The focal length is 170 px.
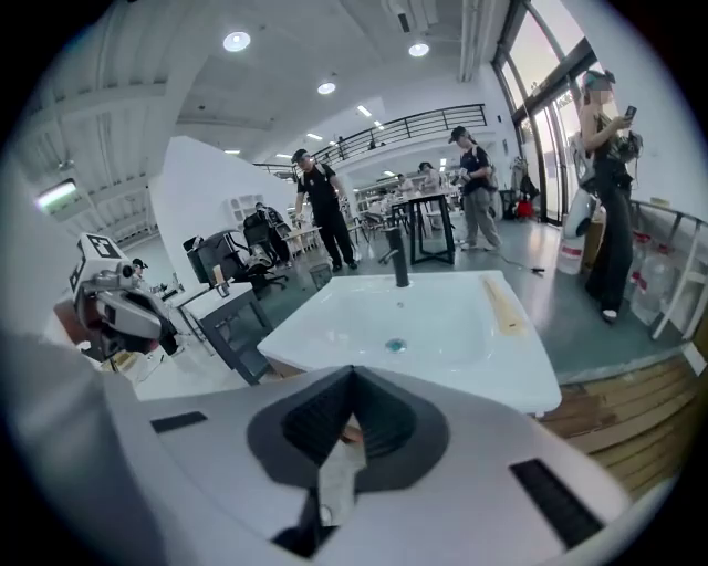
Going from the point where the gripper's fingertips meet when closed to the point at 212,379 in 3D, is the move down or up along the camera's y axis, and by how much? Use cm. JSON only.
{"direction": "down", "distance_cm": 93.2}

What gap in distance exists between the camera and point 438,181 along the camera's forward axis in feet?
9.173

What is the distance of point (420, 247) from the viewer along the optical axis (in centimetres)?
209.1

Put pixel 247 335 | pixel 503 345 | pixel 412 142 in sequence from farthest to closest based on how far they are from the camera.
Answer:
pixel 412 142, pixel 247 335, pixel 503 345

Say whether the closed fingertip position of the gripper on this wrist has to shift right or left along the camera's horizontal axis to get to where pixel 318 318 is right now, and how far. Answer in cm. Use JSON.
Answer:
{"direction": "left", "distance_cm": 10.1}

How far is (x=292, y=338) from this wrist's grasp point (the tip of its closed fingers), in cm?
34.7

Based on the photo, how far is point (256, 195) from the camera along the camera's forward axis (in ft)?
11.673

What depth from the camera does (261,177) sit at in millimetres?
3729

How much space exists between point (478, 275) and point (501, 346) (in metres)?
0.263

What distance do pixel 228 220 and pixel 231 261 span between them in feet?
5.229

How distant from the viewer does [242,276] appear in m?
2.048

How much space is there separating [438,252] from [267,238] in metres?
2.322

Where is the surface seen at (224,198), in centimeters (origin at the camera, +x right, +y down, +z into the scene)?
(-282.1, -181.9, 282.0)

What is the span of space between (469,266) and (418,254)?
0.677 metres

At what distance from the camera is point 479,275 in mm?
423

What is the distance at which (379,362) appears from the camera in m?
0.285

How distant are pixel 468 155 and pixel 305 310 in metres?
2.255

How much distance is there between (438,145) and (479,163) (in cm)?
398.6

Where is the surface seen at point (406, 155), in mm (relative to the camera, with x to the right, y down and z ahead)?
(1619, -4053, 4425)

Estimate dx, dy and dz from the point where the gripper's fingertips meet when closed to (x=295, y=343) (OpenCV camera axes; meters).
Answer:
(-0.139, 0.095, 0.278)

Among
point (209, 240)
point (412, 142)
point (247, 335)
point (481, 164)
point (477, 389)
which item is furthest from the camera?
point (412, 142)

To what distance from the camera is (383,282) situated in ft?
1.827

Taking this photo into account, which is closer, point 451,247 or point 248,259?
point 451,247

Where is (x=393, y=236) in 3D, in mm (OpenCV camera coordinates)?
(104, -130, 446)

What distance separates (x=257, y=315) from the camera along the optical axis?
1.053 metres

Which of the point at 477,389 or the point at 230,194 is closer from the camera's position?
the point at 477,389
